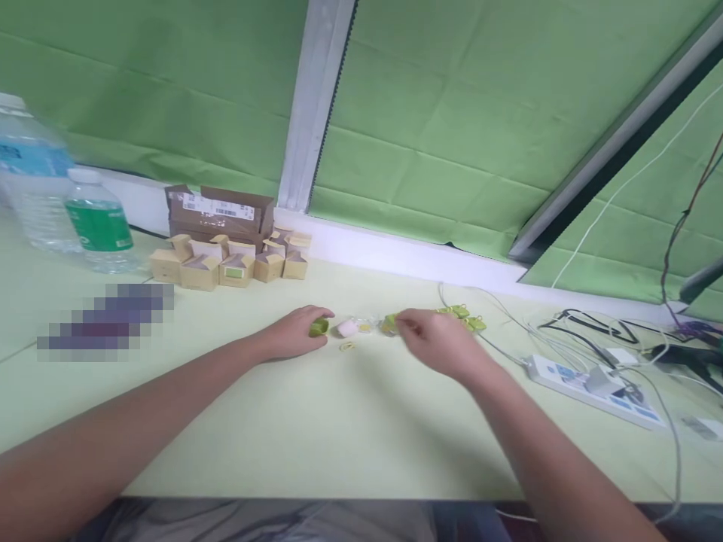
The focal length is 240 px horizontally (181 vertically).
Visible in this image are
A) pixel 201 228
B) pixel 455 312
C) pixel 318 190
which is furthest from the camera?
pixel 318 190

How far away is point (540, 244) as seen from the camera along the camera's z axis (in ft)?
2.547

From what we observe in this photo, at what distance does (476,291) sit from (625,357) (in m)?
0.420

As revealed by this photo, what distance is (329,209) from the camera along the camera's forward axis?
715mm

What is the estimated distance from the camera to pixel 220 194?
0.569 meters

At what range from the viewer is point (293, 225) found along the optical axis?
720mm

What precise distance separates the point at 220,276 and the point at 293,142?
0.458 meters

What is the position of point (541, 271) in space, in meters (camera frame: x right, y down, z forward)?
(0.597, 0.004, 0.776)

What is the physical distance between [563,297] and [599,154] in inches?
23.26

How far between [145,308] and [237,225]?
24.7 centimetres

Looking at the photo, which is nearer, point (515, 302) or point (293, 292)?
point (293, 292)

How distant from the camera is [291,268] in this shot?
1.916ft

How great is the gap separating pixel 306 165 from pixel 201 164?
30.2cm

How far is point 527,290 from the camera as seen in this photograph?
0.825 meters

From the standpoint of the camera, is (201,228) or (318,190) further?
(318,190)

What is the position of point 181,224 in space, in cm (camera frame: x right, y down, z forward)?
(-35.5, -12.2, 48.9)

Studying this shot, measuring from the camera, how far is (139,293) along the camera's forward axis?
0.407m

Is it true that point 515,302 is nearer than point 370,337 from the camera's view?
No

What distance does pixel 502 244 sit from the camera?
81.2cm

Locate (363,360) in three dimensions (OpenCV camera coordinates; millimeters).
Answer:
(3, 202, 411)

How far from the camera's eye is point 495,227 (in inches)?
31.27

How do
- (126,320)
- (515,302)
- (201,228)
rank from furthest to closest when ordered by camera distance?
1. (515,302)
2. (201,228)
3. (126,320)

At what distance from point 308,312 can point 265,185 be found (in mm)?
536
